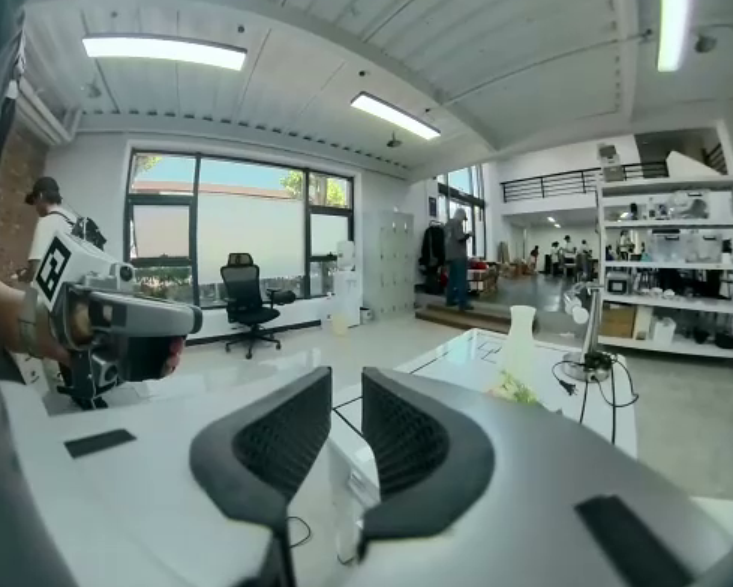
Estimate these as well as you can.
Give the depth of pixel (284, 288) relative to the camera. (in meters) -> 3.361 meters
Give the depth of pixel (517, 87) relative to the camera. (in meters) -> 1.552 meters
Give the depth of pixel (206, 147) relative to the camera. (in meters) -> 2.123 meters
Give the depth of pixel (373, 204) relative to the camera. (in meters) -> 3.878 meters
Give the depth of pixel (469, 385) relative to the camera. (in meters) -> 0.562 meters
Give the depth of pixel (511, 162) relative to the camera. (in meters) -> 5.154 meters
